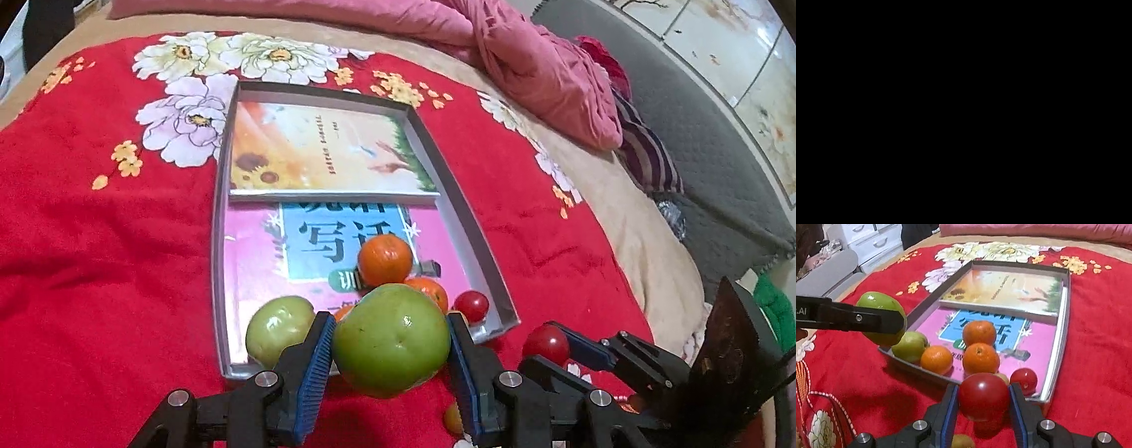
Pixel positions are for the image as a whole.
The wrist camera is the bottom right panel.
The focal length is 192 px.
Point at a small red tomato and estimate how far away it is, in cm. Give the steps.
Location: (1024, 379)
Endpoints: (1015, 370), (1036, 389)
Size in pixels = √((1036 - 1015)² + (389 - 370)²) = 28 px
Actual size ≈ 2.9 cm
Distance from the camera = focal length × actual size / size in pixels = 192 × 2.9 / 28 = 19.9 cm
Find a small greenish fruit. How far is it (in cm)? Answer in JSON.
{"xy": [963, 445], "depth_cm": 15.6}
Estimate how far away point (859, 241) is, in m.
1.066
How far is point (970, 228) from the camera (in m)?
0.733
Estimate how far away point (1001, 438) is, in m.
0.167
